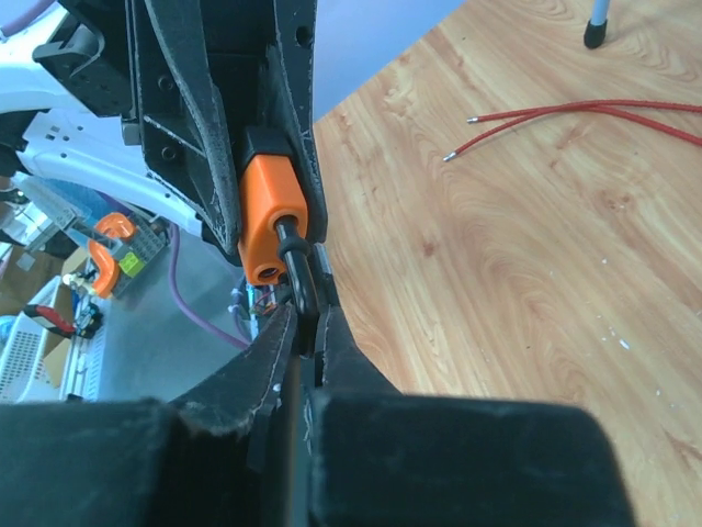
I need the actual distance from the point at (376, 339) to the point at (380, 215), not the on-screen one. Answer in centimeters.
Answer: 15.6 centimeters
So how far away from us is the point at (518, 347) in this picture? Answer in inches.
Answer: 15.4 inches
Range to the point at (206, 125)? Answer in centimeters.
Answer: 15.9 centimeters
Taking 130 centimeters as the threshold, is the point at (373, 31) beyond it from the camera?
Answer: no
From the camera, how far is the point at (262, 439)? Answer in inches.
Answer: 2.3 inches
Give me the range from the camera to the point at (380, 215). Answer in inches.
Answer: 22.0 inches
